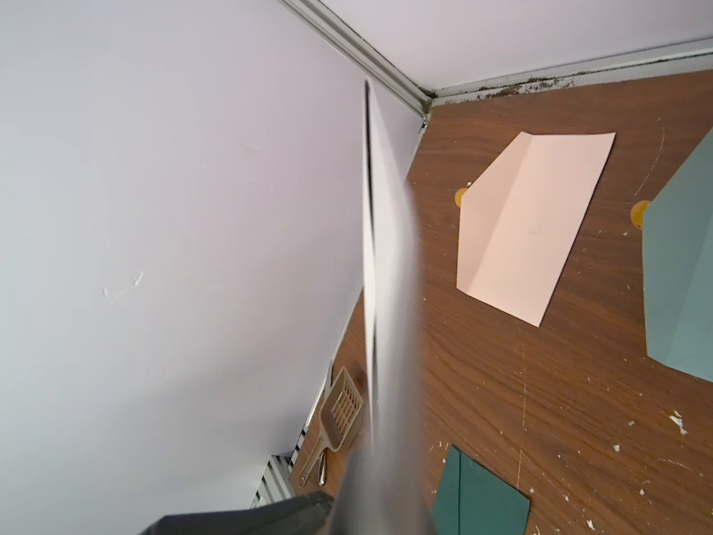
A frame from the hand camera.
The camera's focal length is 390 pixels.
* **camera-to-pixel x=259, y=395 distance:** 72.7 cm
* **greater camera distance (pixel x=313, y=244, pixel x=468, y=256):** pixel x=313, y=244
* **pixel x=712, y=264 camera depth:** 34.0 cm
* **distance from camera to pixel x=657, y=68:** 44.0 cm
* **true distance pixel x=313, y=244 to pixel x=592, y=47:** 50.2 cm
